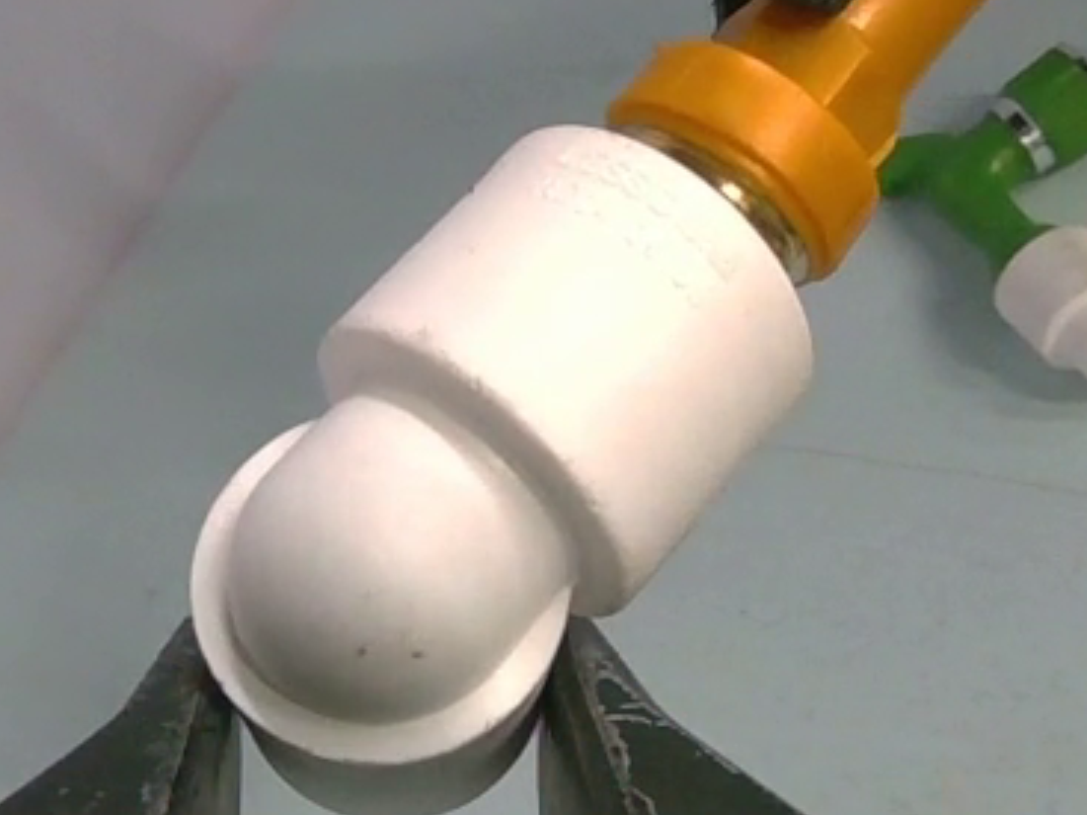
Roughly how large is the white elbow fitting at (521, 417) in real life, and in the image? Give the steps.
Real size ≈ 6.1 cm
Edges: (263, 746), (705, 185)
Apparent size = sqrt((705 - 263)^2 + (746 - 185)^2) = 714 px
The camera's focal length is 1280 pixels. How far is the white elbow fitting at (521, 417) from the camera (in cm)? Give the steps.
Distance from the camera = focal length * real size / apparent size = 1280 * 6.1 / 714 = 10.9 cm
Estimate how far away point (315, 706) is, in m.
0.108
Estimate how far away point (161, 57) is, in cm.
76.0
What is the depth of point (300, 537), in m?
0.104
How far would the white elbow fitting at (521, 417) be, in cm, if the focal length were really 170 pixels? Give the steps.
Distance from the camera = focal length * real size / apparent size = 170 * 6.1 / 714 = 1.5 cm
